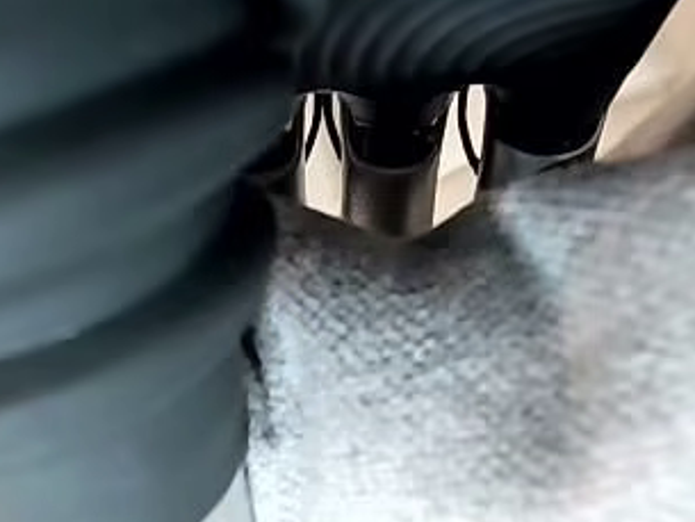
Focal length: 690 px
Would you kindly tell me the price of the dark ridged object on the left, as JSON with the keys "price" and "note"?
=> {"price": null, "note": "The price can't be told from the photo."}
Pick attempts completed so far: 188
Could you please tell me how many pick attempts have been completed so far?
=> So far, 188 pick attempts have been completed.
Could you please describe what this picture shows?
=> A close-up view shows a pale grey woven fabric beneath dark, scalloped-edged parts, with a large, blurry, dark ridged shape on the left.
Could you tell me how far apart the surface at 538,37 and the cloth @ 636,390 really are? Give it in centimetres.
=> 4.1
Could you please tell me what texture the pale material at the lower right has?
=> It has a woven, fabric-like texture.
What is the depth value of the surface at 363,272? Give it in centimetres.
=> 8.1
How far is it from the surface at 383,213 over to the surface at 575,247? Give it in centimetres.
=> 5.5
